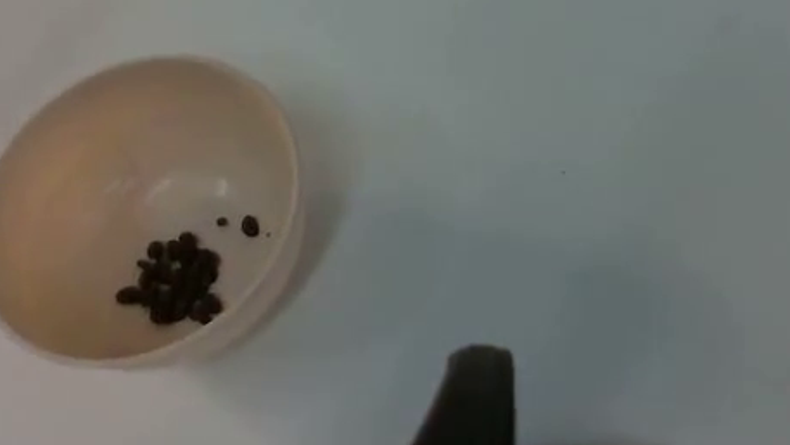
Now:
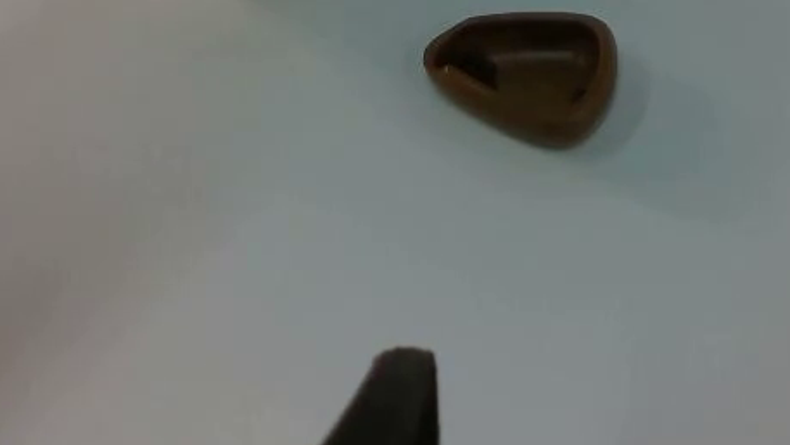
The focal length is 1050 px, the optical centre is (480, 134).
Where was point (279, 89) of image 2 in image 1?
out of view
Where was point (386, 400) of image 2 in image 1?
on the gripper
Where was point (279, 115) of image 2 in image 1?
out of view
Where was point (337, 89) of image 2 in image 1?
out of view
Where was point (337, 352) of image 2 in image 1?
out of view
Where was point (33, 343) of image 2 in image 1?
out of view
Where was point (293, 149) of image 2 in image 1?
out of view
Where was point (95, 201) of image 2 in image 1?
out of view
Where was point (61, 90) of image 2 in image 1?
out of view
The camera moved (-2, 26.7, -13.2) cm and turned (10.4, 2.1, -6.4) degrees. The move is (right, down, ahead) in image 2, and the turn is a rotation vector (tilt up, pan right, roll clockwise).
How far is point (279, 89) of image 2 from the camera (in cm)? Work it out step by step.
Same point in image 1: out of view, so can't triangulate
Depth by eye: about 53.2 cm
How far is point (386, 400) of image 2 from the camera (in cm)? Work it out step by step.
Same point in image 1: it moves with the camera, so can't triangulate
Depth by eye: about 10.2 cm
